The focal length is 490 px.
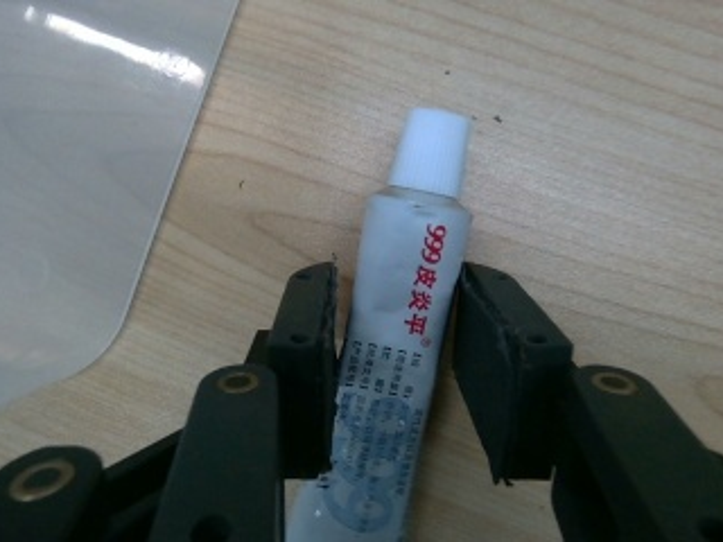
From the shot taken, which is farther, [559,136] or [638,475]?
[559,136]

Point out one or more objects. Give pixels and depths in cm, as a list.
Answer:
- white-capped ointment tube (410, 306): 8.5 cm

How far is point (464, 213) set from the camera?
0.09 m

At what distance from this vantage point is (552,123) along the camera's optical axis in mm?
112

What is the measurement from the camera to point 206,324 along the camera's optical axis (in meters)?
0.12

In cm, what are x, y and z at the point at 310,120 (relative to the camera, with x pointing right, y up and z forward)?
(-1.2, 3.6, 11.7)

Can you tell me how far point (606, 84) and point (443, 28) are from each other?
39mm

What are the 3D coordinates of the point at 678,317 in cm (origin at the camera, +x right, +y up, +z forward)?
(7.2, -1.1, 11.2)

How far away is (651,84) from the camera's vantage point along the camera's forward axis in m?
0.11

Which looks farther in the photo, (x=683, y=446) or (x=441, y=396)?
(x=441, y=396)

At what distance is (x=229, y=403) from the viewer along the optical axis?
0.06 m

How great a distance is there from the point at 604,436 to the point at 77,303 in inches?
4.71

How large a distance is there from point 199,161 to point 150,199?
16mm

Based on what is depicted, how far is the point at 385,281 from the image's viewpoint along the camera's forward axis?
0.09 metres

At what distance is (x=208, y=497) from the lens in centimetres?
4.9

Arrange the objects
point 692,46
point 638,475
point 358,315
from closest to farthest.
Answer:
point 638,475
point 358,315
point 692,46

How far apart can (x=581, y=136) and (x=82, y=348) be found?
131mm

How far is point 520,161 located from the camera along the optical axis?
0.11 m
